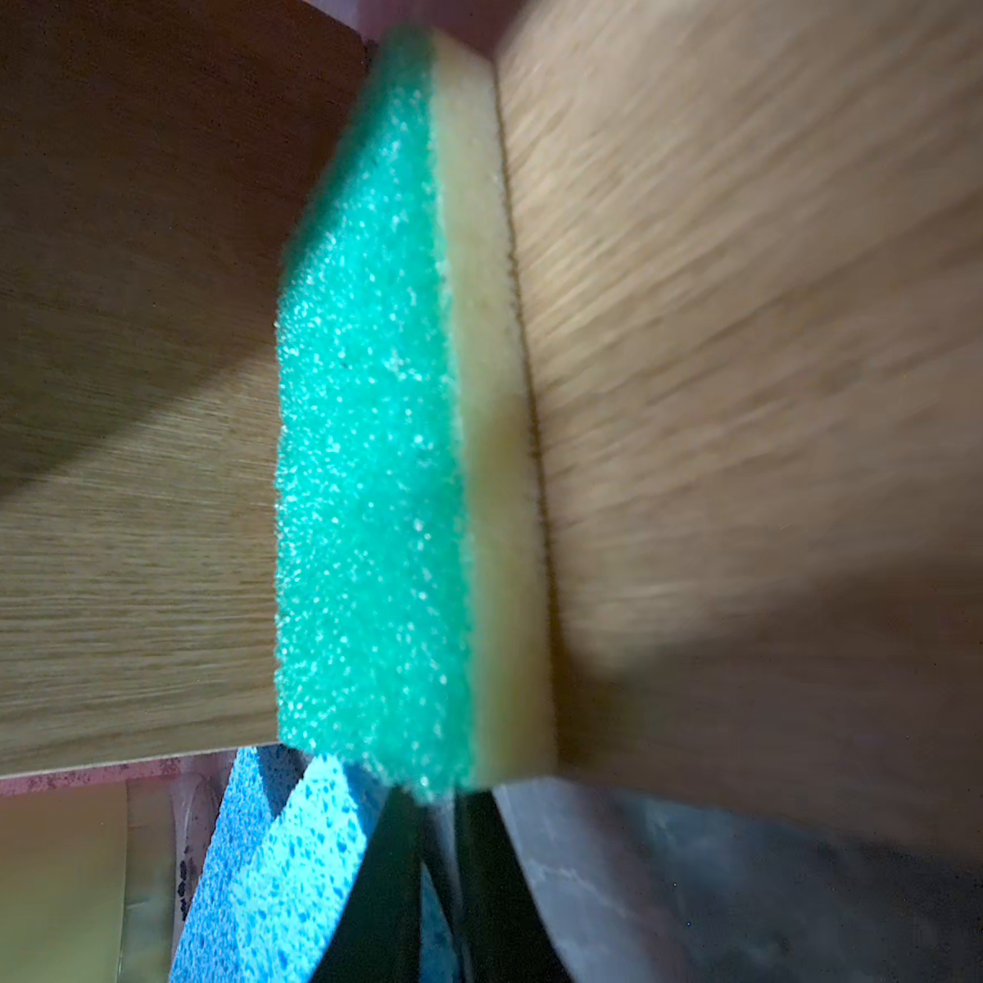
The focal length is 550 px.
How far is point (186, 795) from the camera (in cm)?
31.6
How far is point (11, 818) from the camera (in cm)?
26.9
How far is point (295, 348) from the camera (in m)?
0.141
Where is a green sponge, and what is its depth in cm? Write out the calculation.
Position in the image: (410, 537)
Opposite edges: (382, 47), (419, 795)
Apparent size = √((419 − 382)² + (795 − 47)²) = 749 px
True size ≈ 12.7 cm
Depth = focal length × true size / apparent size = 550 × 12.7 / 749 = 9.3 cm
